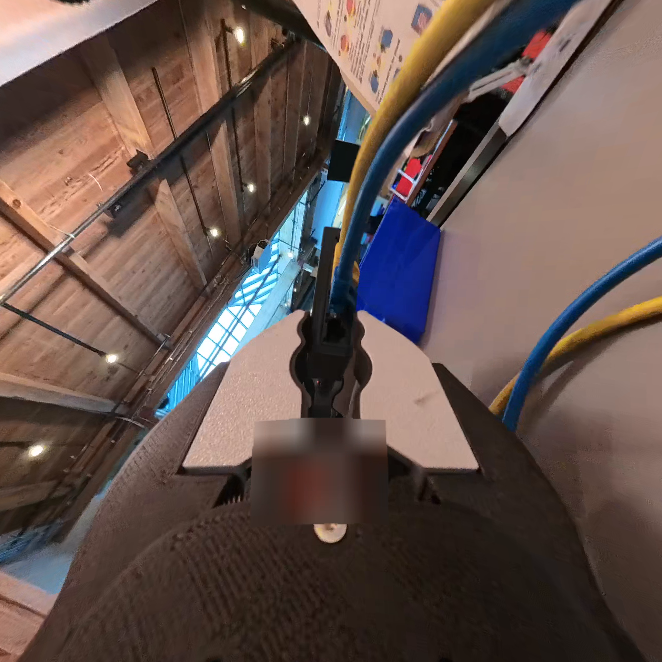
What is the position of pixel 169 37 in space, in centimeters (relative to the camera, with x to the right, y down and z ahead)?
(-159.0, -289.6, 274.0)

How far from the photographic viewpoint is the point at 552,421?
123mm

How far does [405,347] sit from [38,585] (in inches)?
213.43

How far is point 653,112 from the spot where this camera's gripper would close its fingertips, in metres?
0.209

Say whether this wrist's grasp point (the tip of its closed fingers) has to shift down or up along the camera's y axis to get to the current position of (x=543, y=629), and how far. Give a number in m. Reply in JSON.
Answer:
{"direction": "down", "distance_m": 0.050}

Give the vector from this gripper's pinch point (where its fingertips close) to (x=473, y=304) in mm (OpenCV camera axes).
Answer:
(127, -16, 103)

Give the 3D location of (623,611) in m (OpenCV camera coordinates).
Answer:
(0.081, 0.078, 0.077)

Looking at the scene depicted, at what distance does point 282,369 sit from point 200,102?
4709 millimetres

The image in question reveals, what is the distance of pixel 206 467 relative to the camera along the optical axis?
0.063 m

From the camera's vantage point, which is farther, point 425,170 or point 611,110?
point 425,170

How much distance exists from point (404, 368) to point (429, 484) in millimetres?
37

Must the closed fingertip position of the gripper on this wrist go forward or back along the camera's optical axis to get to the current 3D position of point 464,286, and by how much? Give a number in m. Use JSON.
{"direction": "forward", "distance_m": 0.139}

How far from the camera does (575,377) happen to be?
0.123m

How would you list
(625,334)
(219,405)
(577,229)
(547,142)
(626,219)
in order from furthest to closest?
(547,142), (577,229), (626,219), (625,334), (219,405)

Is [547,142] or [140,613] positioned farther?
[547,142]

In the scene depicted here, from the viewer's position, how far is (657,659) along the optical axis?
0.068 metres

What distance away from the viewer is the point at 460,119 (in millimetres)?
694

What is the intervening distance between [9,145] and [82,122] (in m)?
0.607

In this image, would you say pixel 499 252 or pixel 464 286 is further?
pixel 464 286

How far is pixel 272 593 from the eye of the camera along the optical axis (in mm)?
42

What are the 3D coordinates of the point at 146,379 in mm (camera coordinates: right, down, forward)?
(-3252, 853, 4892)

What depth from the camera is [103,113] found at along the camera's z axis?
2.507m

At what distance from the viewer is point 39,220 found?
2150 mm

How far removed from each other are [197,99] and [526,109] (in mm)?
4426

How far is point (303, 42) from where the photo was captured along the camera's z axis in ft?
14.873

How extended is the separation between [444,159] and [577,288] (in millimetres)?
1958

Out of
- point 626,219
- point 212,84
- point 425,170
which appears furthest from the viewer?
point 212,84
